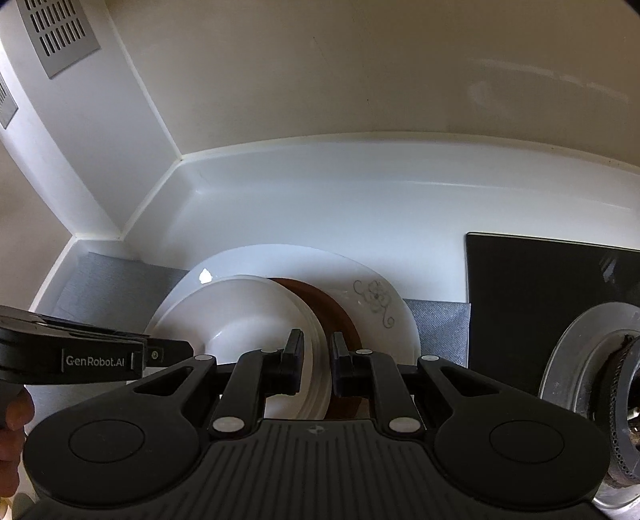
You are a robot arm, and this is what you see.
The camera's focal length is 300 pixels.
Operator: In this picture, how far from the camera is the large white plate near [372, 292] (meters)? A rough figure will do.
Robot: ~0.20 meters
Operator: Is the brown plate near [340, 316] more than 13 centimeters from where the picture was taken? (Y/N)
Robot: Y
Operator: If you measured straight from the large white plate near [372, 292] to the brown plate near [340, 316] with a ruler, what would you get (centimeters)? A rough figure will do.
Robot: ~3 centimeters
